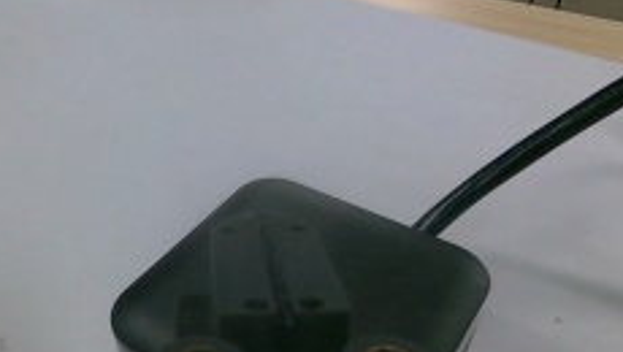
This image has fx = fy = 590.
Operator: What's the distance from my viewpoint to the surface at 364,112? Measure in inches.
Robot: Approx. 10.9 inches.
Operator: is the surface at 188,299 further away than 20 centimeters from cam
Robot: No.
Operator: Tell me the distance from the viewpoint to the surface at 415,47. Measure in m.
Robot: Approx. 0.330 meters.
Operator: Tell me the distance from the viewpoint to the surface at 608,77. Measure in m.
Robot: Approx. 0.308 meters.
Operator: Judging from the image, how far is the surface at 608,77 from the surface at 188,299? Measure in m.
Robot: Approx. 0.274 meters.
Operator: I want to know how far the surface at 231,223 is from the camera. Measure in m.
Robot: Approx. 0.102 meters.
